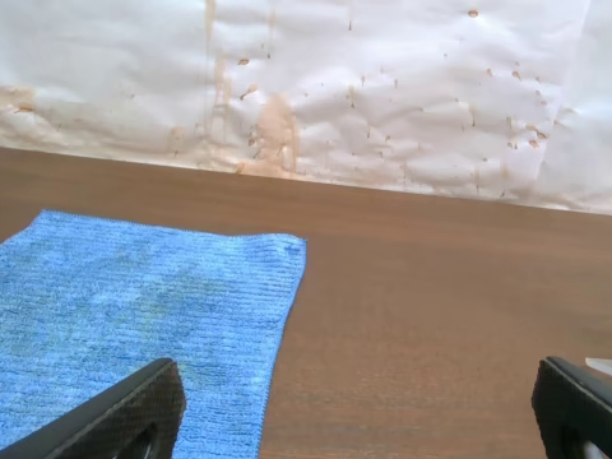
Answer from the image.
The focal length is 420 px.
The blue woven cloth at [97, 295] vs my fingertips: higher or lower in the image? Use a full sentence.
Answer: In the image, the blue woven cloth at [97, 295] appears higher than the fingertips.
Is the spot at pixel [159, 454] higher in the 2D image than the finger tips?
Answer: No.
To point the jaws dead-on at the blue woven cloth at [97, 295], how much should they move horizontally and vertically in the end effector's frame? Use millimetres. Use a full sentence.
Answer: To line the gripper up with the blue woven cloth at [97, 295] in its own frame, it should move 229 mm to the left and 132 mm down.
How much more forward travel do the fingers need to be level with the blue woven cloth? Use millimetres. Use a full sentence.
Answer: The fingertips would come level with the blue woven cloth after a forward move of 206 mm.
